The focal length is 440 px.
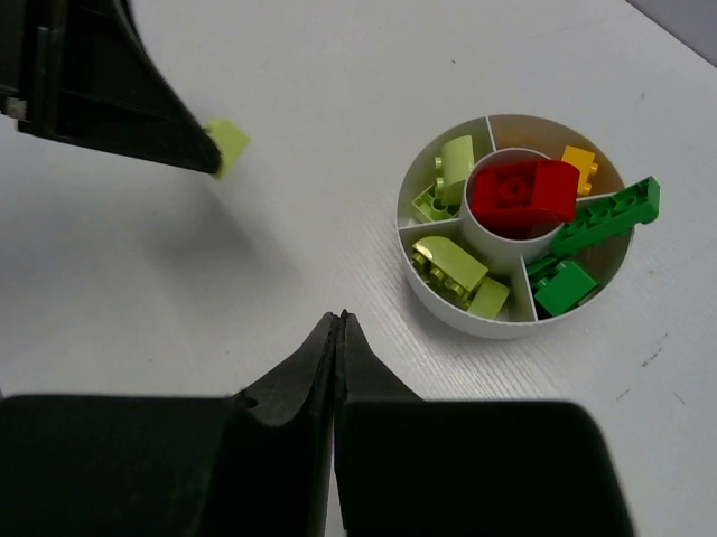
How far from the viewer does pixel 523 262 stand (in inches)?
10.41

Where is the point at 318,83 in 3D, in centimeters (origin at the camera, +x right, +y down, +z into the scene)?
(-4.1, -19.6, 44.7)

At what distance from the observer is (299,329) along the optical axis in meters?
0.375

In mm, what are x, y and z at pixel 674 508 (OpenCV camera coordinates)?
(219, 162, 301)

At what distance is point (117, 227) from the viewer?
432 millimetres

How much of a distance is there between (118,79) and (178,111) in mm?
31

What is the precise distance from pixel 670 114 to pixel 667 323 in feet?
0.624

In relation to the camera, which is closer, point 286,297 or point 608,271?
point 608,271

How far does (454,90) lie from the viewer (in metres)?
0.422

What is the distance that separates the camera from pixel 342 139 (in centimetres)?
42.4

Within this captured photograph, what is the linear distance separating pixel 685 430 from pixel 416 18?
0.442 meters

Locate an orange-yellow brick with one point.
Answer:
(580, 163)

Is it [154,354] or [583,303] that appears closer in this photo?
[583,303]

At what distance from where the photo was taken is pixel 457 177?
0.965ft

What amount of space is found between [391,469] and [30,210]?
55.2 centimetres

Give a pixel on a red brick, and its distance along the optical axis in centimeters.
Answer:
(521, 192), 24.7 centimeters

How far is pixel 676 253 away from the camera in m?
0.349

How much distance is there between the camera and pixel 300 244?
398mm

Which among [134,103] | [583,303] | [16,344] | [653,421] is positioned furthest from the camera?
[16,344]

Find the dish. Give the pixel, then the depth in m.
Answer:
(448, 308), 0.272 m
